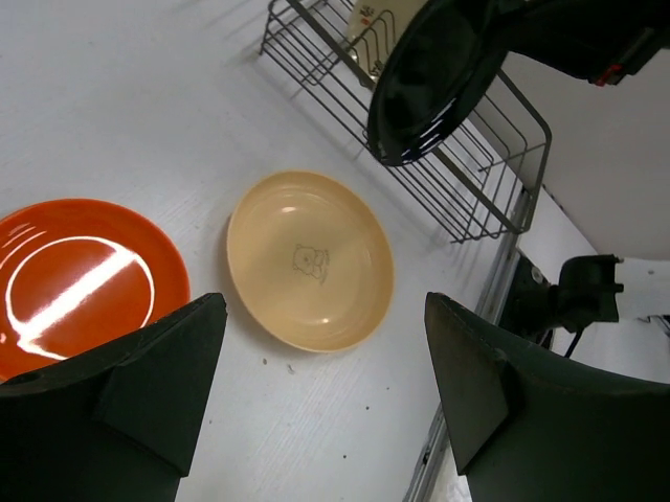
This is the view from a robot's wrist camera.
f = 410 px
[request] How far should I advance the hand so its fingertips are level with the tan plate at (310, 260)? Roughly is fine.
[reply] About 19 centimeters.
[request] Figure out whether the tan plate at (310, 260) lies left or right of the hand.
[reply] Confirmed: left.
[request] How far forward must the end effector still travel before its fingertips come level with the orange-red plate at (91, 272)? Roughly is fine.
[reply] Approximately 11 centimeters.
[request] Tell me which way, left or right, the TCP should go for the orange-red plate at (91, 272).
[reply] Looks like left.
